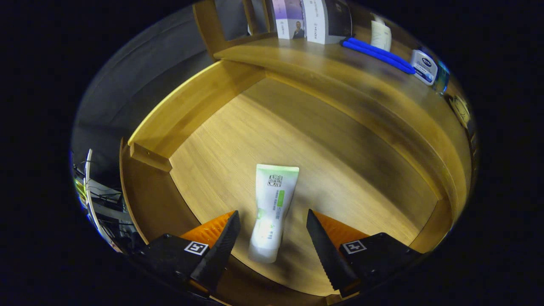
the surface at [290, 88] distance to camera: 25.3 cm.
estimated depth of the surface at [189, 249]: 5.8 cm.
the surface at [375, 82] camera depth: 8.3 cm.
